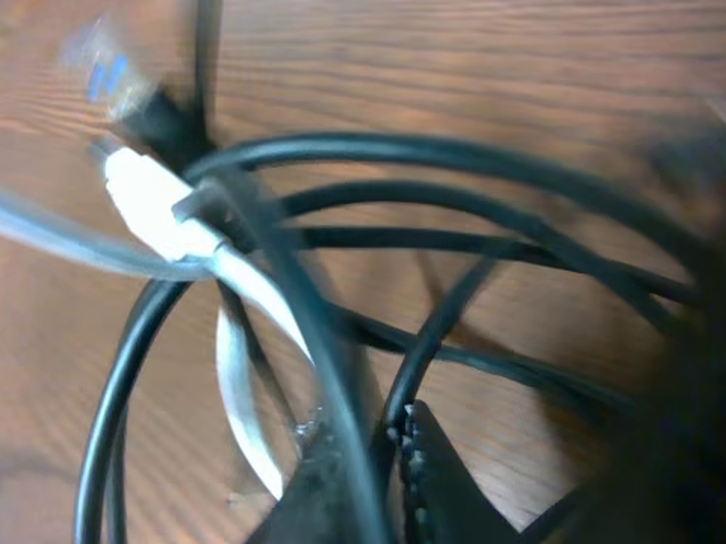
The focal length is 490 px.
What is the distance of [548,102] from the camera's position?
19.1cm

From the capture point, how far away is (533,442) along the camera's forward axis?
0.148 m

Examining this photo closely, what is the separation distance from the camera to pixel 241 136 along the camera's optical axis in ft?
0.932

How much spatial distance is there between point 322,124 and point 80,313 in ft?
0.611

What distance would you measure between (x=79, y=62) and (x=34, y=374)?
320mm

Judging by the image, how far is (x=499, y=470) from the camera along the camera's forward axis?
5.86 inches

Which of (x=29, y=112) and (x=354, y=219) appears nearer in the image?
(x=354, y=219)

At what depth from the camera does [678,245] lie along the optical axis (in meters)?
0.142

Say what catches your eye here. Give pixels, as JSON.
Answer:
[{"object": "black cables", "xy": [415, 150]}]

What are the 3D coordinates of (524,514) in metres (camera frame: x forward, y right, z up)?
(0.141, 0.047, -0.070)

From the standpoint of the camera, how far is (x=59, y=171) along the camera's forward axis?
390 millimetres

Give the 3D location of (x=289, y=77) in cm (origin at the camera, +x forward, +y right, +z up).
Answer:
(28.2, -4.2, 11.2)

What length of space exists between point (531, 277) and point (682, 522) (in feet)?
0.260

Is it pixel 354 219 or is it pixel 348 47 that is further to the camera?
pixel 348 47

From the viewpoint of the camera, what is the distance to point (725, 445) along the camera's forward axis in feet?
0.410

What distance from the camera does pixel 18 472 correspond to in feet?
0.876

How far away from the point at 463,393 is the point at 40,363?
26.8 centimetres

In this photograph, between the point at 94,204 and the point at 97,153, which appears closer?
the point at 94,204
